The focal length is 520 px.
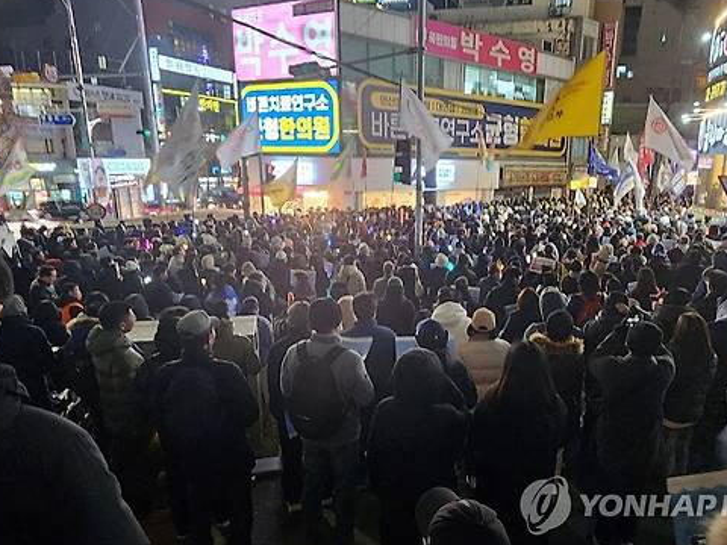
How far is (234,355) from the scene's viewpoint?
4.89 metres

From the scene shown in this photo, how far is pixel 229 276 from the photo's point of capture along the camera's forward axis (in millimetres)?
8132

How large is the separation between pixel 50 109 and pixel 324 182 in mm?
28278

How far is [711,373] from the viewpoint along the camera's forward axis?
450 cm

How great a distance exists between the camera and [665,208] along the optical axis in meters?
27.2

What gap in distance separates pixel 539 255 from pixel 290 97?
2037cm

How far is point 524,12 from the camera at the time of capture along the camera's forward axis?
45610 millimetres

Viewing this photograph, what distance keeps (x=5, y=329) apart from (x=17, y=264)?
646cm

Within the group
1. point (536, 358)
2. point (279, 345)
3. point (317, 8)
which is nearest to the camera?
point (536, 358)

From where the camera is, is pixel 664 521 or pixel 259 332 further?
pixel 259 332

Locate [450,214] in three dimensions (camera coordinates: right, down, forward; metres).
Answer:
(3.57, -2.42, 21.62)

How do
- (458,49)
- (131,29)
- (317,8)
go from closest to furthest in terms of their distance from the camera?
1. (317,8)
2. (458,49)
3. (131,29)

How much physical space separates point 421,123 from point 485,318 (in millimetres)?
6755

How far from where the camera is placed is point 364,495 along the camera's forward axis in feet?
17.0

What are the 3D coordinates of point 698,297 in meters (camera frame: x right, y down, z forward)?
(4.40, 0.33, 7.09)

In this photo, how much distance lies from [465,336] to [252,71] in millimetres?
26948

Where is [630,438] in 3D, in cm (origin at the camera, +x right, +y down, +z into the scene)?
(196, 122, 395)

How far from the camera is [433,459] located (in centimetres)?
336

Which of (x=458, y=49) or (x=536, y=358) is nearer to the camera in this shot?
(x=536, y=358)

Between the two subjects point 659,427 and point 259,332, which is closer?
point 659,427

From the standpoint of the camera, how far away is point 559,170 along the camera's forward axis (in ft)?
150

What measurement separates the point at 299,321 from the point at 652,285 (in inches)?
199

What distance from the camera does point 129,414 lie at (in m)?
4.41
